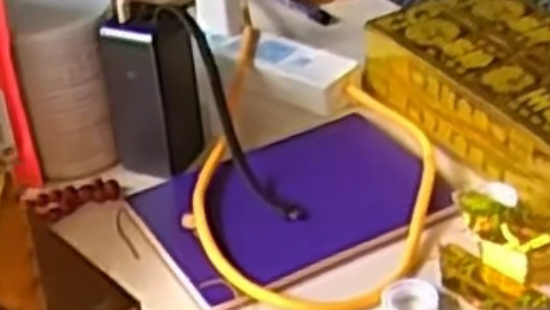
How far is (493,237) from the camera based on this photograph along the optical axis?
29.50 inches

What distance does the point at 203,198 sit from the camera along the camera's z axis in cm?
81.7

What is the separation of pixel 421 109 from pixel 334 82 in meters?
0.09

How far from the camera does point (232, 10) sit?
100.7 cm

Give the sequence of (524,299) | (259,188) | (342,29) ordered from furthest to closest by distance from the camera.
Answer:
(342,29), (259,188), (524,299)

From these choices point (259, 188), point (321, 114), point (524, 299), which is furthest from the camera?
point (321, 114)

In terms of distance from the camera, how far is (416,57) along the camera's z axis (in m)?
0.89

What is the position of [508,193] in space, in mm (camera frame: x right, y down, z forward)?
(173, 28, 822)

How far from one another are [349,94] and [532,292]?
265 mm

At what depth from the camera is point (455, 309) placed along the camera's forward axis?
0.73 m

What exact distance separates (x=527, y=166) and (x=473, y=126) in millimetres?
54

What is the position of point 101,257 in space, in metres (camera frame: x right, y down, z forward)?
(-0.127, 0.075, 0.811)

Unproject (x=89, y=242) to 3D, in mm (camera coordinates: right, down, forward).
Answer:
(-138, 65, 826)

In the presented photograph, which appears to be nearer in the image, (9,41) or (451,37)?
(9,41)

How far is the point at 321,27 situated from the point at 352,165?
0.25 meters

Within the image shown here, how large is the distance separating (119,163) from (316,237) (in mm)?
199

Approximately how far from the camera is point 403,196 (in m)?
0.80

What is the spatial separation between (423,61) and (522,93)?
0.09 meters

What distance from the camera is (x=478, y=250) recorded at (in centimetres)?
78.8

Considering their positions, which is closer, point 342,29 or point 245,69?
point 245,69

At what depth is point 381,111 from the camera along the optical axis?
3.025ft

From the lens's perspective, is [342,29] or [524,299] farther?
[342,29]

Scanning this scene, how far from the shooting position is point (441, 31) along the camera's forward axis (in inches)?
35.71
